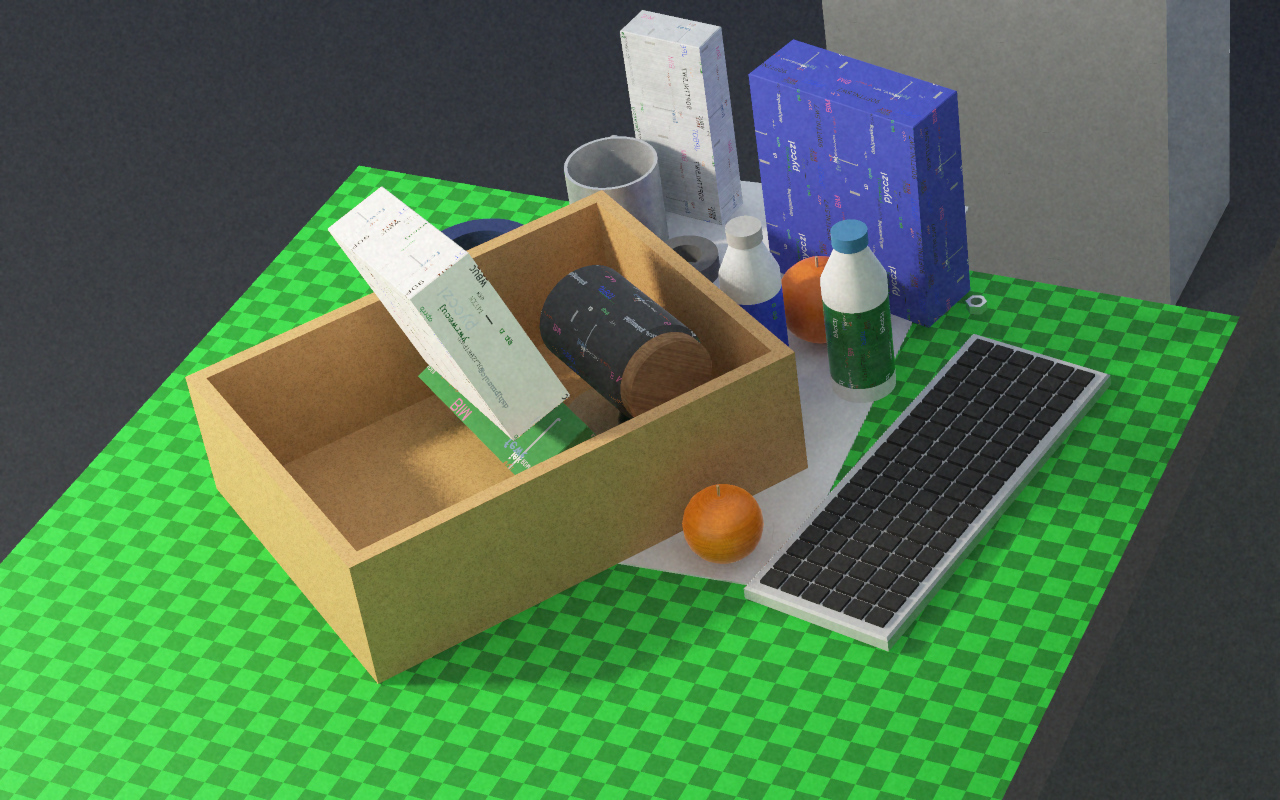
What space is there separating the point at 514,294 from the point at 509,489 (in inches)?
13.01

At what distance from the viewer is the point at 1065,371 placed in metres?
2.387

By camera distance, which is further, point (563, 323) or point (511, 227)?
point (511, 227)

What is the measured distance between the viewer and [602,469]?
2.233 metres

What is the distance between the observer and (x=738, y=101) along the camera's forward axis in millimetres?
4443

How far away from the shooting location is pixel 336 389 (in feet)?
7.973

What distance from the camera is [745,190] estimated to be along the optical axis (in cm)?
267.9

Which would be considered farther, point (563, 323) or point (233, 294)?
point (233, 294)

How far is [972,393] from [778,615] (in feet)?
0.937

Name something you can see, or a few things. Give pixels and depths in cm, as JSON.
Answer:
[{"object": "nut", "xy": [976, 304], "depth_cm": 250.0}, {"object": "jar", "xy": [621, 341], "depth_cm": 230.3}]

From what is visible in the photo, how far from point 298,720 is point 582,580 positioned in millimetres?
251

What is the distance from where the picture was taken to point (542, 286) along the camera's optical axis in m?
2.495

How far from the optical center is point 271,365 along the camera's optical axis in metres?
2.381

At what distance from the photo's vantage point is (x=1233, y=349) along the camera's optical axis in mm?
2040

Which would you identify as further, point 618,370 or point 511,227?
point 511,227

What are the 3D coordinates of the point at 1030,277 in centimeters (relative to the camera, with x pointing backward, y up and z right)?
(-395.6, 16.8, 53.6)

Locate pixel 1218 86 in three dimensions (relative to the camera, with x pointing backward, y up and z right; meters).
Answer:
(-3.900, 0.424, 0.782)

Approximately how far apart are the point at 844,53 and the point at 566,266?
4.738 feet
